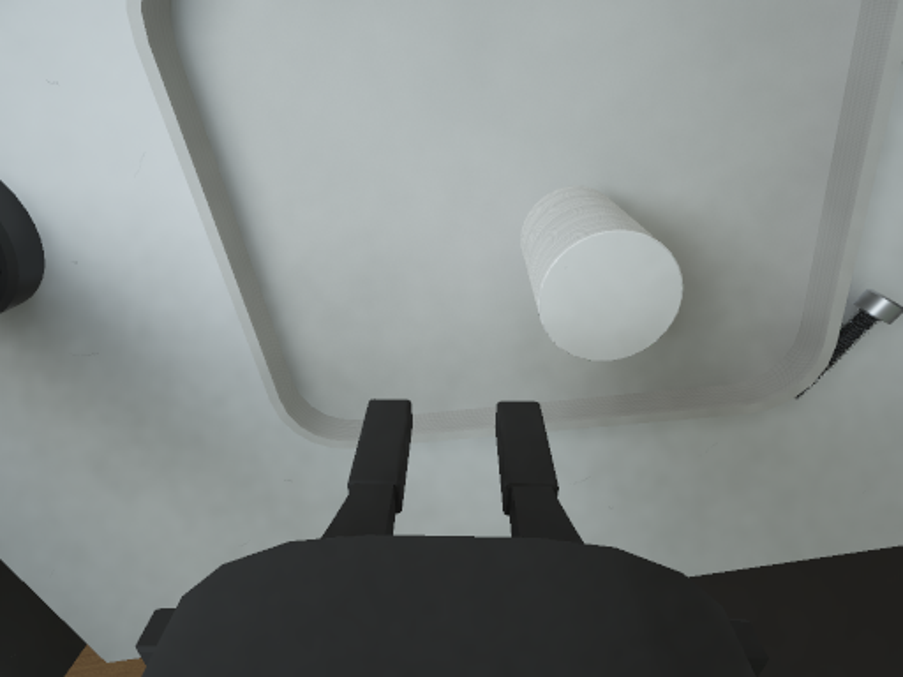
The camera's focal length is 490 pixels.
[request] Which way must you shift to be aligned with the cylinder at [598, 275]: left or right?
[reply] right
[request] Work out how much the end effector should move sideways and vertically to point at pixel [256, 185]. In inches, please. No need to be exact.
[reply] left 4; up 1
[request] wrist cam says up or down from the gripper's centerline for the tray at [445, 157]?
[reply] up
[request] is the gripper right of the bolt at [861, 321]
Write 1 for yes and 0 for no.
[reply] 0
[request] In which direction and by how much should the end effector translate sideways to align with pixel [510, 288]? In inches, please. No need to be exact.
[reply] right 1
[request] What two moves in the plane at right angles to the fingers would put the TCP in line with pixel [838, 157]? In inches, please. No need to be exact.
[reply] right 7; up 1
